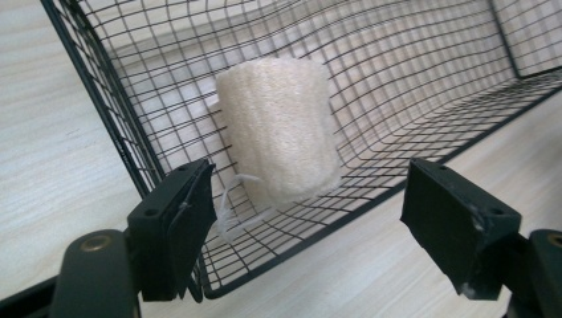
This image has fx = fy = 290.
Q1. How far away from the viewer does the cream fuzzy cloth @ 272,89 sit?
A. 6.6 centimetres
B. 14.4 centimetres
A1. B.

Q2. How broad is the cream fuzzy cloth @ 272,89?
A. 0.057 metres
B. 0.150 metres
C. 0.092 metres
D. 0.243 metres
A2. A.

